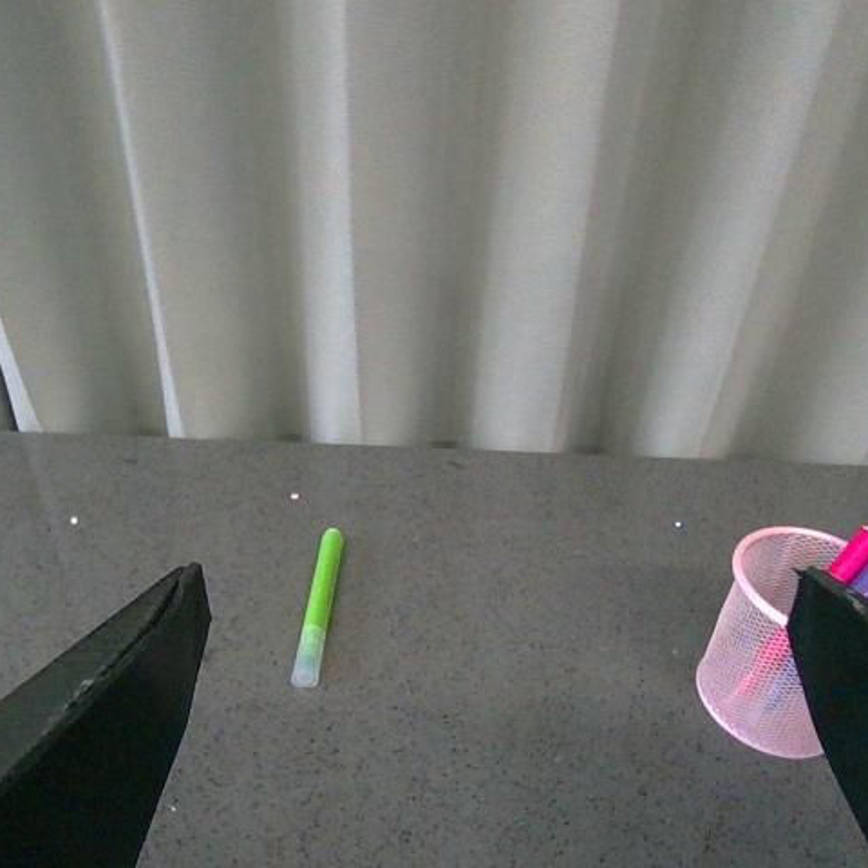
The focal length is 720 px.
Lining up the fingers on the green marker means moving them 0.078 metres to the left and 0.255 metres down.
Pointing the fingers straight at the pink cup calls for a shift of 0.169 metres to the right and 0.212 metres down.
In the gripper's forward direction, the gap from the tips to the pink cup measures 0.192 metres.
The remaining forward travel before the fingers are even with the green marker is 0.275 metres.
